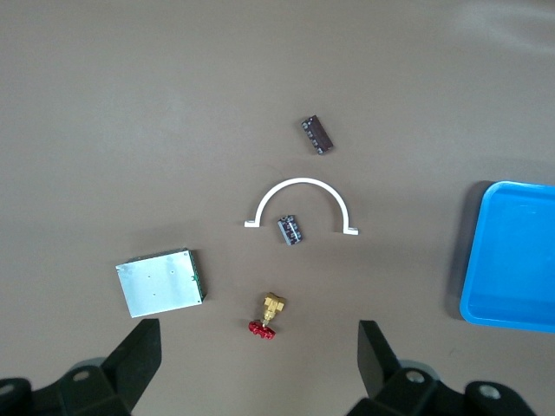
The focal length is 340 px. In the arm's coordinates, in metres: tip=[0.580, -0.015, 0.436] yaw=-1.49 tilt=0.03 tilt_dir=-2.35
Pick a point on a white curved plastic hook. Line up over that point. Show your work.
White curved plastic hook: pixel (253, 223)
Where the gripper would land: (270, 220)
Gap right in the picture ≈ -0.028 m
Gap up in the picture ≈ -0.002 m
Picture right, in the arm's axes = (cos(yaw), sin(yaw)) = (cos(-1.49), sin(-1.49)) = (0.081, -0.997)
Picture up, in the arm's axes = (-sin(yaw), cos(yaw)) = (0.997, 0.081)
Move = gap right × picture right + gap up × picture up = -0.028 × (0.081, -0.997) + (-0.002) × (0.997, 0.081) = (-0.004, 0.028) m
New position = tip + move = (0.580, -0.015) + (-0.004, 0.028) = (0.576, 0.013) m
Length of the move = √((-0.004)² + 0.028²) = 0.028 m
Lined up already (within 0.02 m)? 0.028 ≥ 0.02, so no
